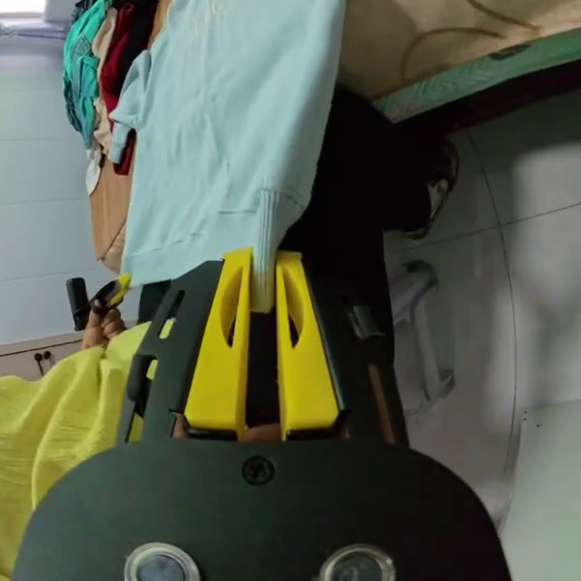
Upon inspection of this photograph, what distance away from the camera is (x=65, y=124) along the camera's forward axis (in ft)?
5.356

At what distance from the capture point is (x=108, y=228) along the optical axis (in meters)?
1.125

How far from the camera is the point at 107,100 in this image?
79.5cm

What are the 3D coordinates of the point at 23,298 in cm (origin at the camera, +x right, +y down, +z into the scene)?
(-204.1, 11.6, 144.2)

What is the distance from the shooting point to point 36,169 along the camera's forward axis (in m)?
1.491

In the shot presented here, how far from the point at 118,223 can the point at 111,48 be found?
76.3 centimetres

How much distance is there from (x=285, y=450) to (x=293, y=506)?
12mm

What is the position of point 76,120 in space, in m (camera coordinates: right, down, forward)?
(-1.181, -0.930, 1.005)

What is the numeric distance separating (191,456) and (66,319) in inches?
95.58

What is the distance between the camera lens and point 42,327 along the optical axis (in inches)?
60.64

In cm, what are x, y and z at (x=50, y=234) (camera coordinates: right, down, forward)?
(-195.9, -42.0, 163.0)

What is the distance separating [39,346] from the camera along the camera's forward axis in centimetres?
149.2

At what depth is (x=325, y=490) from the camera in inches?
1.86

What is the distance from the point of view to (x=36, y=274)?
1534 mm

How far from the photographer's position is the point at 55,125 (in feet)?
5.131
